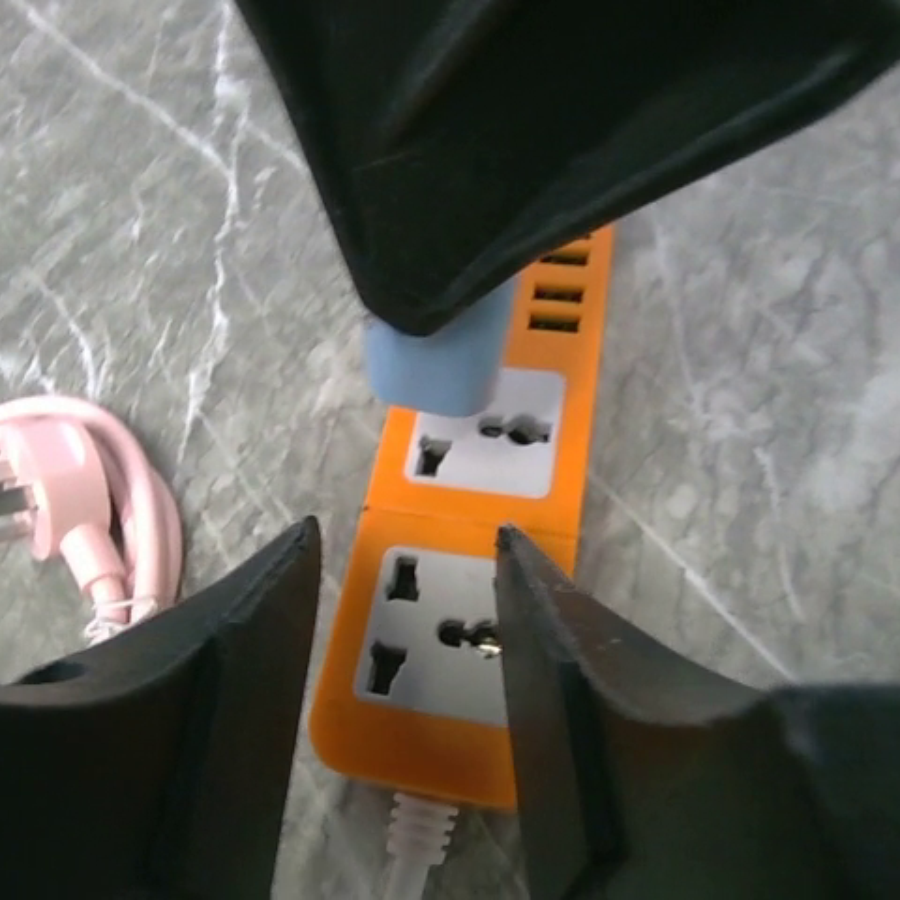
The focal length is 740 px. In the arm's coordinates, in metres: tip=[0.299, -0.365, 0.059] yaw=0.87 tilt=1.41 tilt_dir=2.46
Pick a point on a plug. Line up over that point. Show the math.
Plug: at (45, 488)
Spot straight below the gripper: (415, 564)
Gap right in the image ≈ -0.091 m
Gap up in the image ≈ 0.021 m
Image right, in the arm's axes = (cos(yaw), sin(yaw)) = (cos(0.87), sin(0.87)) = (0.645, 0.764)
Image up, in the arm's axes = (-sin(yaw), cos(yaw)) = (-0.764, 0.645)
Move = gap right × image right + gap up × image up = -0.091 × (0.645, 0.764) + 0.021 × (-0.764, 0.645) = (-0.075, -0.056) m
Target = tip + move = (0.299, -0.365) + (-0.075, -0.056) = (0.224, -0.421) m
Distance to move = √((-0.075)² + (-0.056)²) = 0.094 m
Lined up before the move (within 0.02 m)? 0.094 ≥ 0.02, so no
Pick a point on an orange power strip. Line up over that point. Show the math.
Orange power strip: at (428, 754)
Spot straight below the gripper: (415, 564)
Gap right in the image ≈ 0.004 m
Gap up in the image ≈ -0.039 m
Image right, in the arm's axes = (cos(yaw), sin(yaw)) = (cos(0.87), sin(0.87)) = (0.645, 0.764)
Image up, in the arm's axes = (-sin(yaw), cos(yaw)) = (-0.764, 0.645)
Move = gap right × image right + gap up × image up = 0.004 × (0.645, 0.764) + (-0.039) × (-0.764, 0.645) = (0.032, -0.022) m
Target = tip + move = (0.299, -0.365) + (0.032, -0.022) = (0.331, -0.387) m
Distance to move = √(0.032² + (-0.022)²) = 0.039 m
Lined up before the move (within 0.02 m)? 0.039 ≥ 0.02, so no
